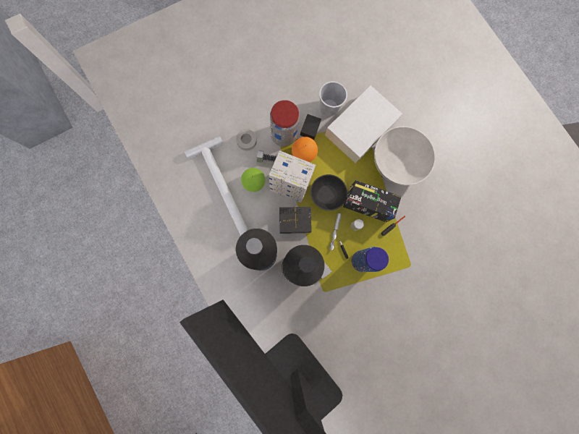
Which would the camera see as farther away: the jar at (370,260) or the box at (362,124)? Answer: Of the jar at (370,260) and the box at (362,124), the one farther from the camera is the box.
Guess how far the spot at pixel (28,389) is from the lens. Measure in meters. Answer: The image puts the spot at pixel (28,389) at a depth of 1.375 meters.
how far away is the box at (362,124) from the spot at pixel (239,379)
Measure in meters. Answer: The distance separating the spot at pixel (239,379) and the box at (362,124) is roughly 0.745 meters.
What is the depth value of the spot at pixel (311,364), in meters? Answer: The distance from the camera to the spot at pixel (311,364) is 0.899 meters.
Quick one: depth of the spot at pixel (415,152), in meters? Answer: The depth of the spot at pixel (415,152) is 1.000 meters.
What's the distance between the spot at pixel (28,389) and the jar at (370,260), in meters? Answer: The 3D distance between the spot at pixel (28,389) and the jar at (370,260) comes to 1.493 meters.
